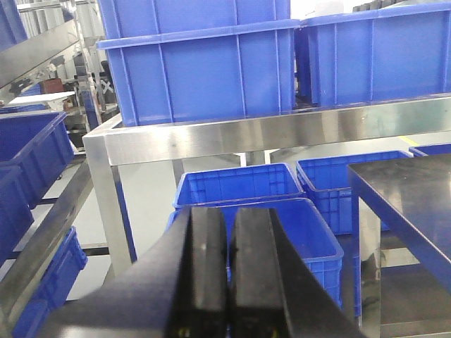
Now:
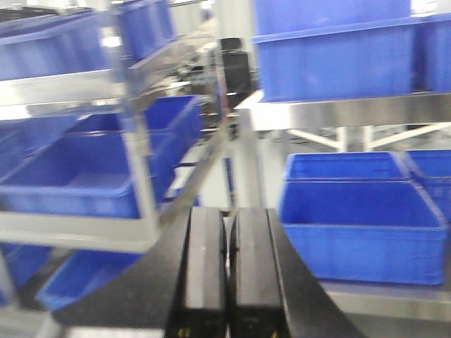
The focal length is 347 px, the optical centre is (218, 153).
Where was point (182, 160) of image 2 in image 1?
[45, 196]
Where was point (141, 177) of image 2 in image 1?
out of view
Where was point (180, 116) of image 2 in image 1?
[36, 141]
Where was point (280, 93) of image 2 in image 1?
[142, 114]
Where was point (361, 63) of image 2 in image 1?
[238, 75]
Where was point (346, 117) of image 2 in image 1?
[225, 143]
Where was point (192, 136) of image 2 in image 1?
[59, 162]
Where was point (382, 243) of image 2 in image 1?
hidden
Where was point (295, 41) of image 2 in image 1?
[156, 47]
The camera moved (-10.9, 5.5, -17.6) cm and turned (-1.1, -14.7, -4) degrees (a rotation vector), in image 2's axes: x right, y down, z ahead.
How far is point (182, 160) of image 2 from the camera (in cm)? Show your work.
In image 1: (45, 196)
Lens distortion: small
Corrected for the turn = (45, 196) rotated by (1.1, 14.7, 4) degrees = (144, 178)
Parallax in x = 144 − 182 = -38 px
Pixels from centre = 144 − 218 = -74 px
Depth = (focal length × move right − pixels from centre × move ahead) ÷ parallax = (347 × (-10.9) − (-74) × (-17.6)) ÷ (-38) = (-3782.3 − 1302.4) ÷ (-38) = -5084.7 ÷ (-38) = 133.8 cm
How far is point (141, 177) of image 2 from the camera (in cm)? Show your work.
In image 1: out of view, so can't triangulate
Depth ≈ 93.2 cm
